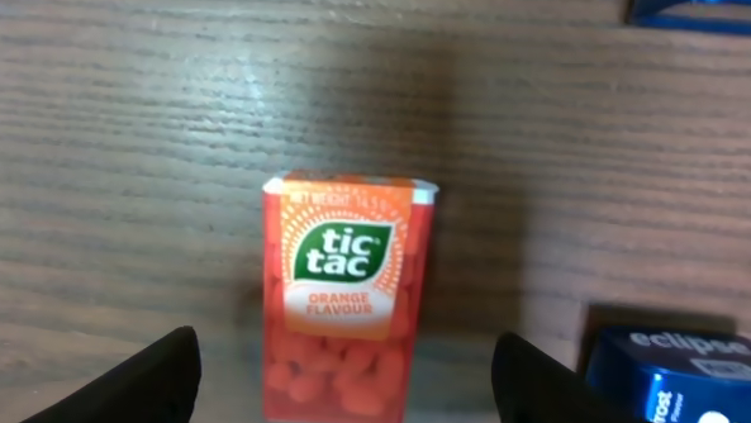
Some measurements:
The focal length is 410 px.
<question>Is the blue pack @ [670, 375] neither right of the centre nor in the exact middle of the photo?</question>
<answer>no</answer>
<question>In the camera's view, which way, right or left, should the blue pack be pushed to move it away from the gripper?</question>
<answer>right</answer>
